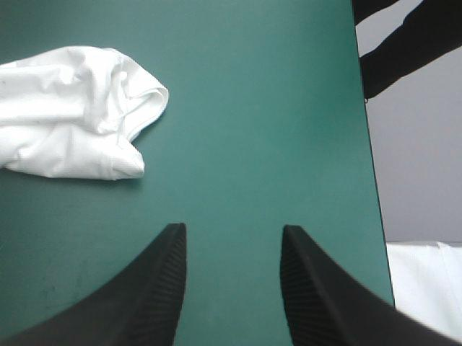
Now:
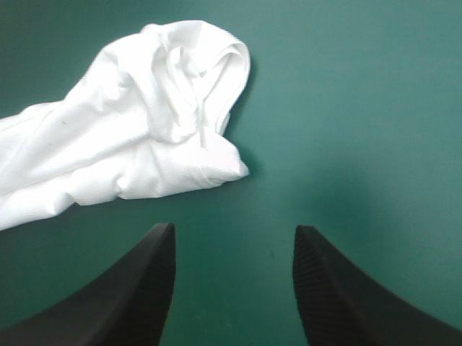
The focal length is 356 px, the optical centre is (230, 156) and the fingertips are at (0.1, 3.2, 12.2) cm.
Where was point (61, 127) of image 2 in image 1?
out of view
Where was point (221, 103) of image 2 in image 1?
[137, 123]
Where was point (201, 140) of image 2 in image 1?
[117, 140]
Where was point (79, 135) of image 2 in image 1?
[7, 98]
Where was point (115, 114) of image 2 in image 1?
[53, 96]
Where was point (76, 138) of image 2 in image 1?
[3, 100]
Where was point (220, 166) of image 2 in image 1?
[129, 161]
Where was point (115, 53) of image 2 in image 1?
[83, 53]
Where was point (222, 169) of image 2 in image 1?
[130, 163]
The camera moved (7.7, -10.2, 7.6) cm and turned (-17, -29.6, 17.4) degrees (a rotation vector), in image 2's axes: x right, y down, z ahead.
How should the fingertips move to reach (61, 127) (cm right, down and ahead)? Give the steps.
Same point in image 1: out of view, so can't triangulate
Estimated depth ≈ 33.3 cm
Right of the camera ≈ -15.6 cm
Down from the camera ≈ -2.7 cm
Offset = (right, down, depth) - fingertips = (-15.6, -2.7, 33.3) - (0.1, 3.2, 12.2) = (-15.7, -5.9, 21.1) cm
If I closed now, would that point be between the fingertips? no
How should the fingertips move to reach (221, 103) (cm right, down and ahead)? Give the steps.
Same point in image 1: (137, 123)
Lens distortion: small
Corrected for the turn = (137, 123) rotated by (17, 29.6, -17.4) degrees = (300, 13)
Disparity in y = 13 - 103 = -90 px
Pixels from centre = 13 - 156 = -143 px
Depth = (focal length × move down - pixels from centre × move ahead) / disparity = (356 × (-10.2) - (-143) × 7.6) / (-90) = (-3631.2 - (-1086.8)) / (-90) = -2544.4 / (-90) = 28.3 cm
Right of the camera = (x - centre x) × depth / focal length = (221 - 230) × 28.3 / 356 = -0.7 cm
Down from the camera = (y - centre y) × depth / focal length = (103 - 156) × 28.3 / 356 = -4.2 cm
Offset = (right, down, depth) - fingertips = (-0.7, -4.2, 28.3) - (0.1, 3.2, 12.2) = (-0.8, -7.4, 16.1) cm
If I closed now, would that point be between the fingertips? no
